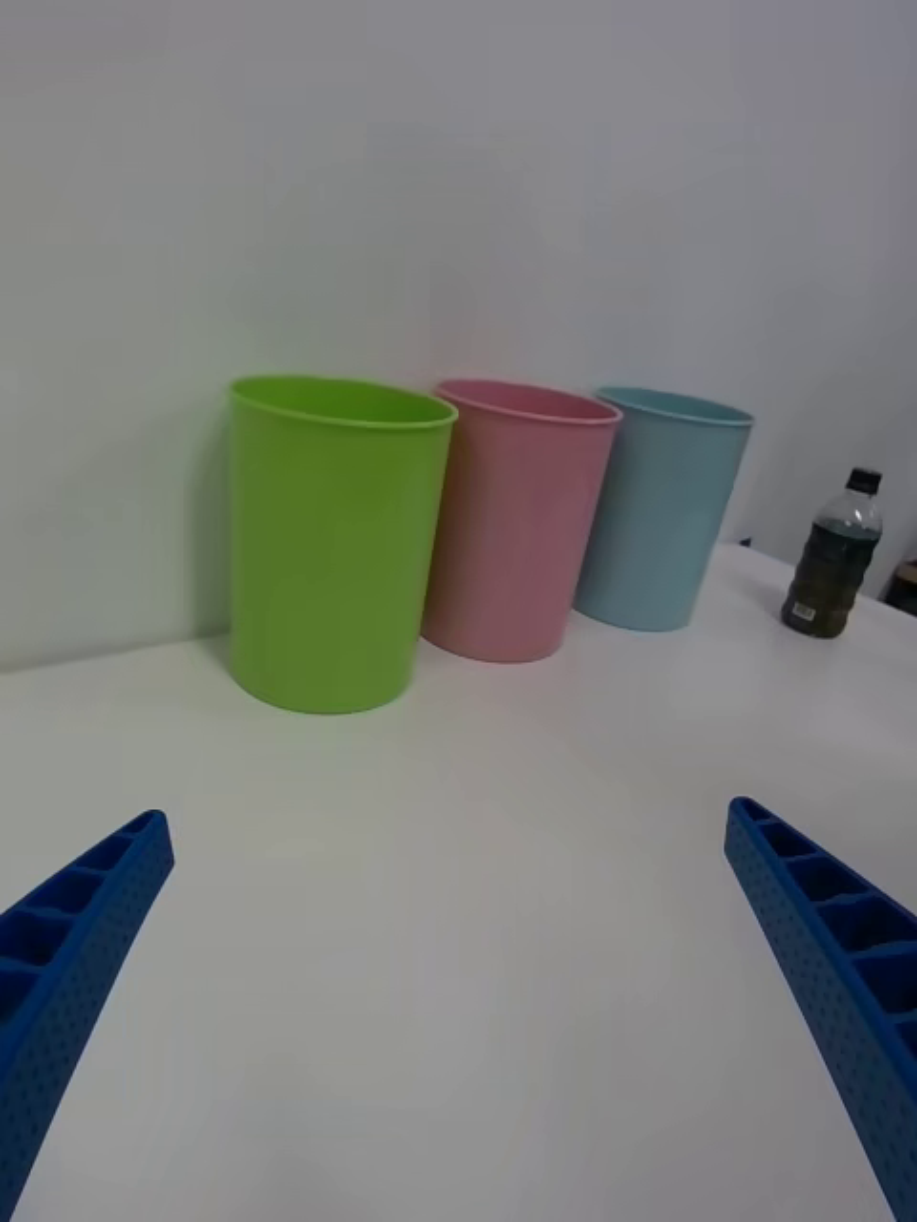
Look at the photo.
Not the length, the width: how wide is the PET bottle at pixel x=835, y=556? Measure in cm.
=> 6.4
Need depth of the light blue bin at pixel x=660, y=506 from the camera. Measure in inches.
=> 26.8
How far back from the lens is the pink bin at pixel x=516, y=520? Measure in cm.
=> 58.1
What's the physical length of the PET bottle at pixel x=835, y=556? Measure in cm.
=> 18.1
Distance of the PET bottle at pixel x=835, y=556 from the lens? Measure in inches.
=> 29.6
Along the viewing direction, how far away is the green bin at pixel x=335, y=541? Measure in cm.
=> 48.5
